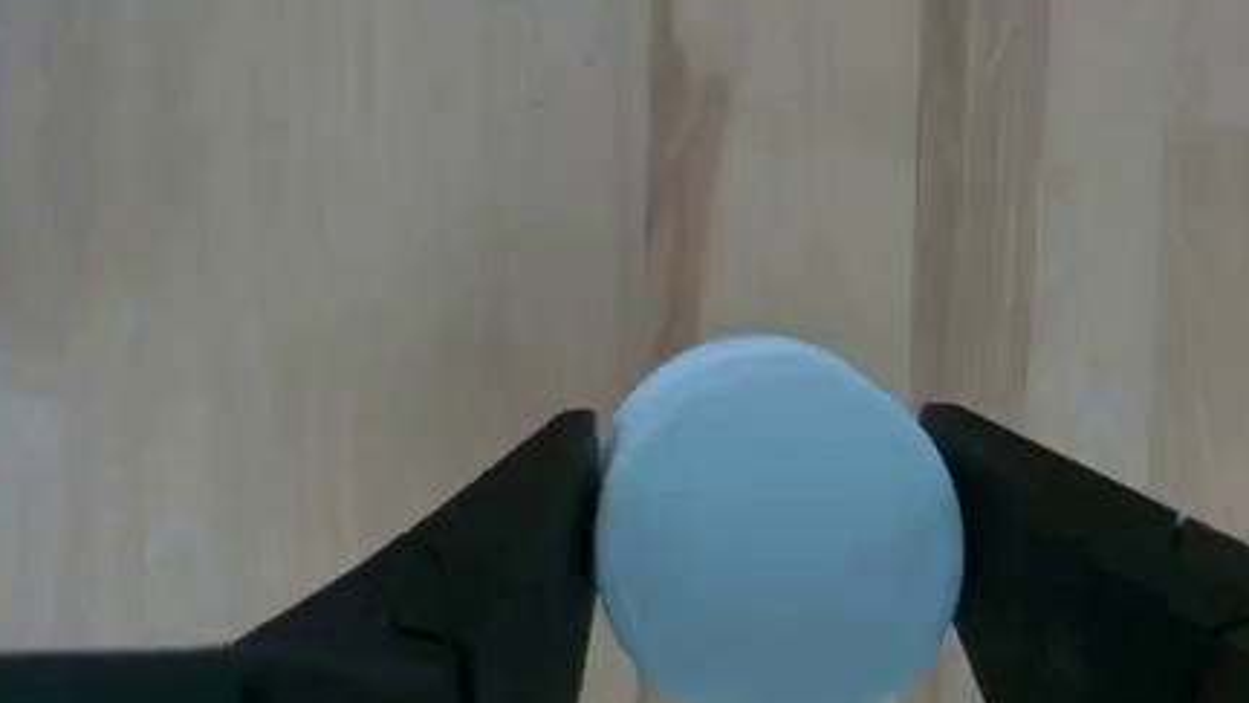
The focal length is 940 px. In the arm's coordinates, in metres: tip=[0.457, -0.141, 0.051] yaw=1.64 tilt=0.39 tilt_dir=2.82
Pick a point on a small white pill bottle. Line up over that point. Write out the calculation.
Small white pill bottle: pixel (779, 530)
Spot straight below the gripper: (752, 435)
Offset right in the picture ≈ -0.002 m
Offset up in the picture ≈ -0.005 m
Picture right, in the arm's axes = (cos(yaw), sin(yaw)) = (cos(1.64), sin(1.64)) = (-0.069, 0.998)
Picture up, in the arm's axes = (-sin(yaw), cos(yaw)) = (-0.998, -0.069)
Move = offset right × picture right + offset up × picture up = -0.002 × (-0.069, 0.998) + (-0.005) × (-0.998, -0.069) = (0.005, -0.002) m
New position = tip + move = (0.457, -0.141) + (0.005, -0.002) = (0.462, -0.143) m
Distance to move = √(0.005² + (-0.002)²) = 0.005 m
Already lined up (within 0.02 m)? 0.005 < 0.02, so yes
